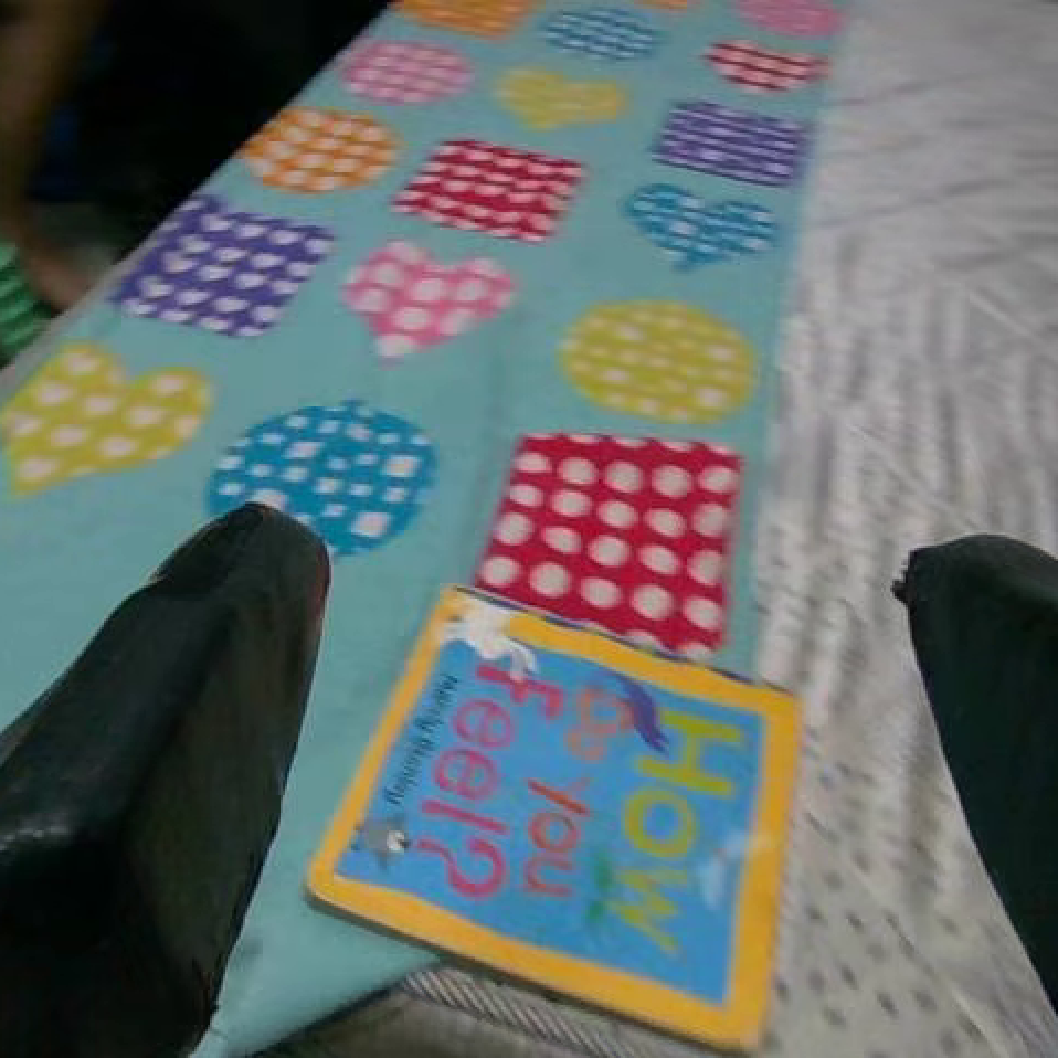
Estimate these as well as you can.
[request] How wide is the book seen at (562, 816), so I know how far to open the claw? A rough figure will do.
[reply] ~186 mm
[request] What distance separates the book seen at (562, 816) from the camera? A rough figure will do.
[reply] ~390 mm
